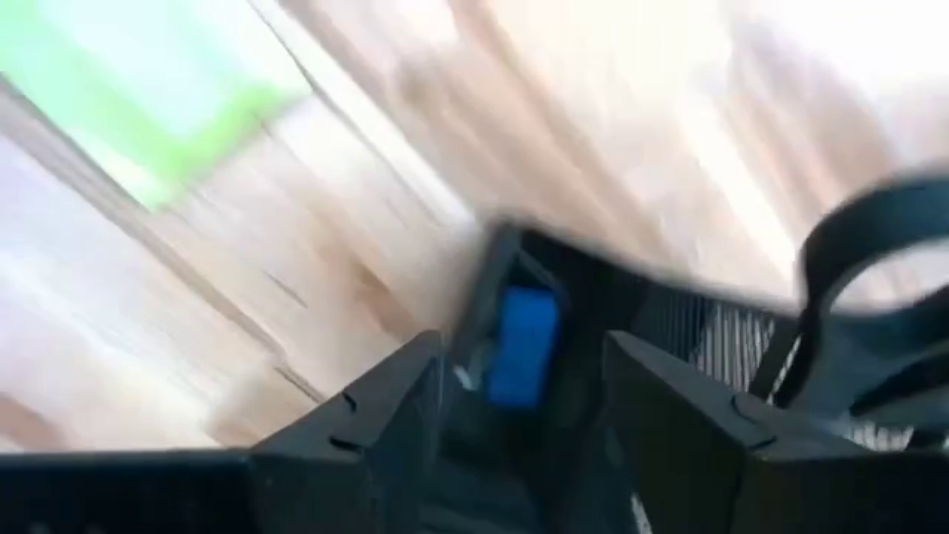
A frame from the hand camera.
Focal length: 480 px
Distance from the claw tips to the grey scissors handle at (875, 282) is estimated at 220mm.
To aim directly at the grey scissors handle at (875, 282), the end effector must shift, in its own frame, down.
